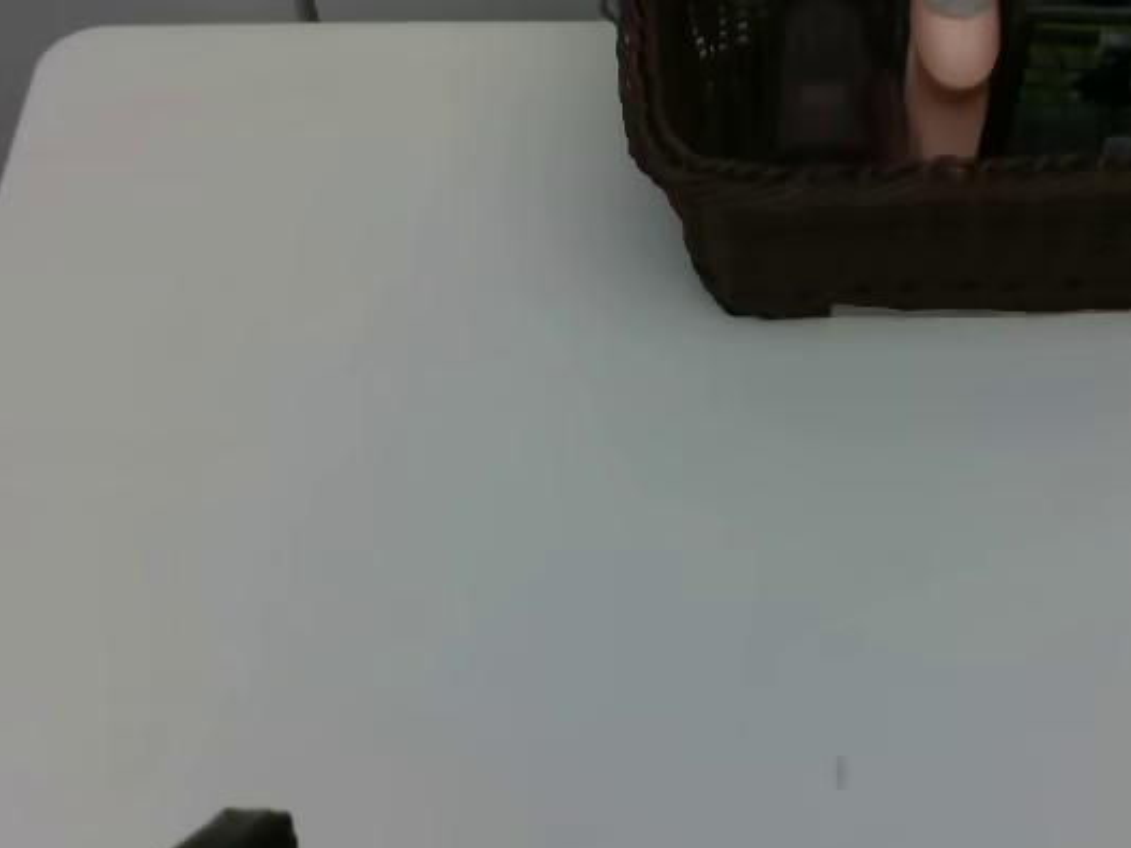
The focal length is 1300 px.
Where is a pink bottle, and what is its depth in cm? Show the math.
Pixel: (956, 33)
Opposite edges: (906, 79), (988, 79)
Size in pixels = 988 − 906 = 82 px
Physical size ≈ 3.2 cm
Distance = focal length × physical size / size in pixels = 1300 × 3.2 / 82 = 50.7 cm
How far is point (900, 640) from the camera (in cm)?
47.6
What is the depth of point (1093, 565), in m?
0.494
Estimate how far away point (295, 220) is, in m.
0.565
